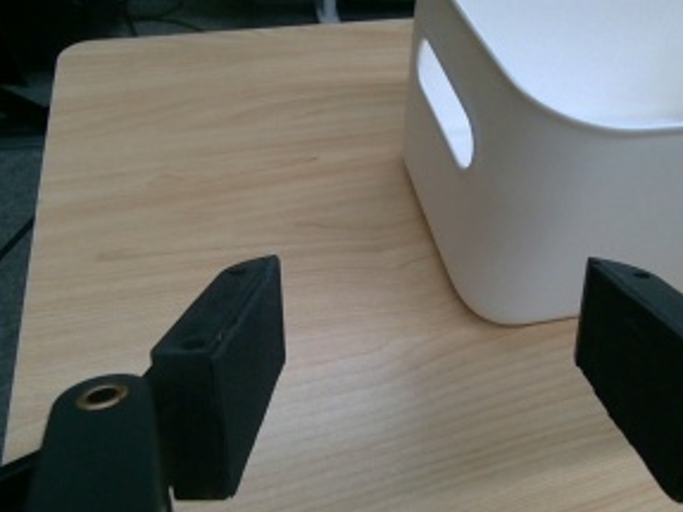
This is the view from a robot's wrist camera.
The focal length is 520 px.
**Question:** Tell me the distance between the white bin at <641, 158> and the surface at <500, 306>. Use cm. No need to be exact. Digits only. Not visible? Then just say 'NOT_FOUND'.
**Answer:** 11

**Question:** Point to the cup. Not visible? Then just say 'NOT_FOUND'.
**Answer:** NOT_FOUND

